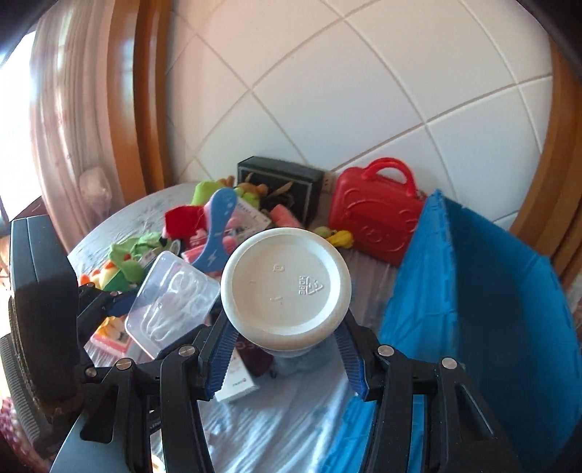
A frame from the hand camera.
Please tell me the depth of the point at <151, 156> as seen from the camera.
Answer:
Somewhere near 87 cm.
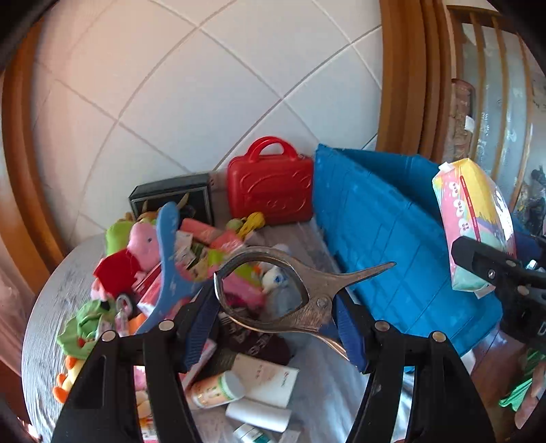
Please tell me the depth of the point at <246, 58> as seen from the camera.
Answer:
Somewhere near 50 cm.
